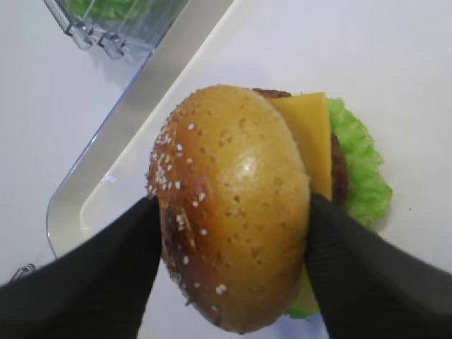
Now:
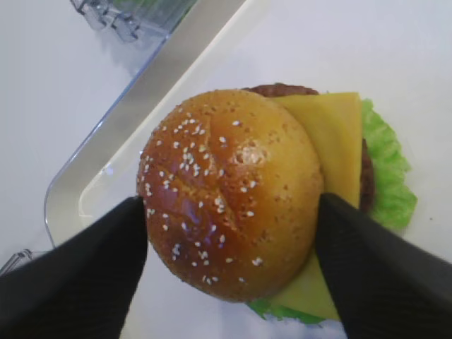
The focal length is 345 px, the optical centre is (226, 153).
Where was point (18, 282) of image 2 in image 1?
on the gripper
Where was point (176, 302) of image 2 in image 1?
[176, 306]
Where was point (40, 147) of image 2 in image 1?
[42, 163]
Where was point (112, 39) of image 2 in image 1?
[104, 55]
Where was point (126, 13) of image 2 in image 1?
[111, 31]
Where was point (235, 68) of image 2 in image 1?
[219, 77]
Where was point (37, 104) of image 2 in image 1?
[36, 123]
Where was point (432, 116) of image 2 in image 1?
[404, 111]
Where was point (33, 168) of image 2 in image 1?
[36, 184]
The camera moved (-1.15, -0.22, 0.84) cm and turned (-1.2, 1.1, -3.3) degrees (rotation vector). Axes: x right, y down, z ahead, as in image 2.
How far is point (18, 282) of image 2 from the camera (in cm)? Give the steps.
Match in image 1: it moves with the camera, so can't triangulate
Depth ≈ 6.7 cm
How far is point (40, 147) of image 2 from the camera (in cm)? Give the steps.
Match in image 1: (42, 163)
Lens distortion: small
Without the rotation = (42, 163) rotated by (1.2, -1.1, 3.3) degrees = (33, 145)
Shift in x = 33 - 40 = -7 px, too small to triangulate
Depth ≈ 33.7 cm
